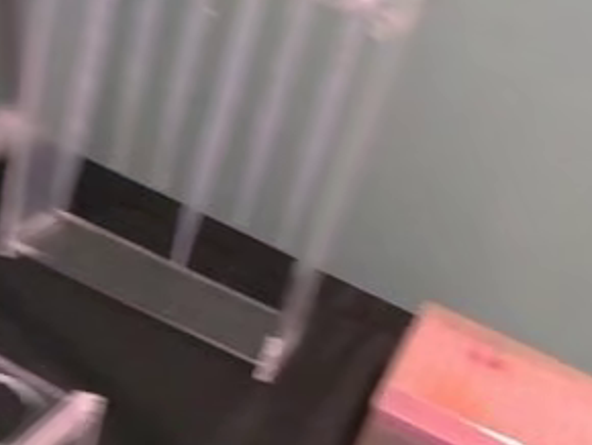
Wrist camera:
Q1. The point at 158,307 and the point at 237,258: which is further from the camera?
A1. the point at 237,258

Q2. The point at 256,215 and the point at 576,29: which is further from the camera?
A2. the point at 256,215

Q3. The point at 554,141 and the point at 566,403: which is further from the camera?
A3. the point at 554,141

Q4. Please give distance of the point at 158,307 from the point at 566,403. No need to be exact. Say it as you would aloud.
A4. twenty centimetres

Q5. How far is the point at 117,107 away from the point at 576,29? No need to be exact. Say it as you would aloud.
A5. forty-nine centimetres

